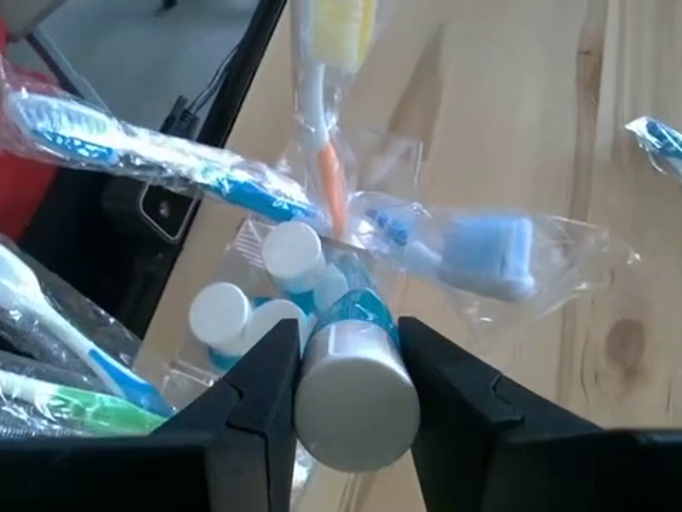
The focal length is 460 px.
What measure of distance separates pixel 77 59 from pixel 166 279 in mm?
1648

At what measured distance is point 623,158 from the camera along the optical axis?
276 millimetres

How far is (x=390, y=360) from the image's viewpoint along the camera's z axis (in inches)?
3.20

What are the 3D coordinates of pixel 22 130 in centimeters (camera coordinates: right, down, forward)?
(-8.2, -3.2, 11.2)

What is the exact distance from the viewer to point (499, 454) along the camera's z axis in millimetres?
58

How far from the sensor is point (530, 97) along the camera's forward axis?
30.0 cm

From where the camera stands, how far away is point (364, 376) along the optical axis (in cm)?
8.0

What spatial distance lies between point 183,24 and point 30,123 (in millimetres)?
1674

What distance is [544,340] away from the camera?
23.8 cm

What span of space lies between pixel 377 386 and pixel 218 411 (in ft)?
0.10

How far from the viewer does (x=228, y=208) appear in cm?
28.6

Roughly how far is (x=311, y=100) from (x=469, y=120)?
0.631ft

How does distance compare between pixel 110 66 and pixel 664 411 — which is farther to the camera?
pixel 110 66

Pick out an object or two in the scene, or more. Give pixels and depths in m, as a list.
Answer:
- white cap [357, 391]: 0.080 m

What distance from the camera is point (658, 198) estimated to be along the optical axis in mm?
265

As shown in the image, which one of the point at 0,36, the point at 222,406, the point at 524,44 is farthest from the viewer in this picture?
the point at 0,36

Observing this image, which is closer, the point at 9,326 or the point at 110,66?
the point at 9,326

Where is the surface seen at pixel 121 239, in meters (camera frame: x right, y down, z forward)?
(-0.132, -0.010, 0.267)
